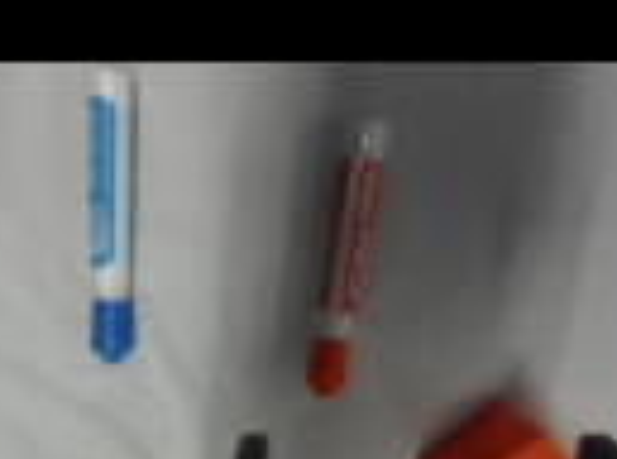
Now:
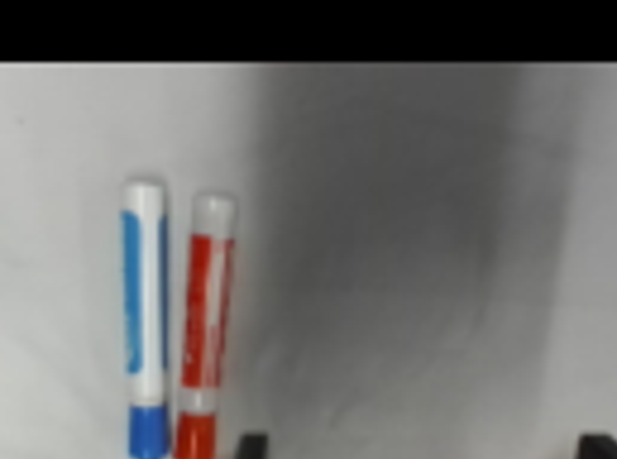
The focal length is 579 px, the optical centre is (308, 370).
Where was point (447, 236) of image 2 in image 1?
[409, 146]
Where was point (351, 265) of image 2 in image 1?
[312, 170]
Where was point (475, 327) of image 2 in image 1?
[434, 241]
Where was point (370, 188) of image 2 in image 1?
[334, 92]
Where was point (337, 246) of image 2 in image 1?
[298, 149]
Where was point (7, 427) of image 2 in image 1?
out of view
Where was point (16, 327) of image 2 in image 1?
out of view
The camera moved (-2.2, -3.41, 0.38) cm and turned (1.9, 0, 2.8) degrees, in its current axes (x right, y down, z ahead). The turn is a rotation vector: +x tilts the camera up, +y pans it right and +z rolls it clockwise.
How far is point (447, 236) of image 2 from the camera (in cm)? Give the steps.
Same point in image 1: (409, 146)
Lens distortion: small
With the camera's turn undone = (409, 146) rotated by (-1.9, 0, -2.8) degrees = (397, 163)
Parallax in y = 163 - 236 = -73 px
Pixels from centre = 163 - 370 = -207 px
Depth = (focal length · move down - pixels from centre · move ahead) / parallax = (579 · (-3.41) - (-207) · 0.38) / (-73) = (-1974.39 - (-78.66)) / (-73) = -1895.73 / (-73) = 26.0 cm
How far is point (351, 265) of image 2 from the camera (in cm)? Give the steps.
Same point in image 1: (312, 170)
Lens distortion: small
With the camera's turn undone = (312, 170) rotated by (-1.9, 0, -2.8) degrees = (303, 191)
Parallax in y = 191 - 265 = -74 px
Pixels from centre = 191 - 370 = -179 px
Depth = (focal length · move down - pixels from centre · move ahead) / parallax = (579 · (-3.41) - (-179) · 0.38) / (-74) = (-1974.39 - (-68.02)) / (-74) = -1906.37 / (-74) = 25.8 cm
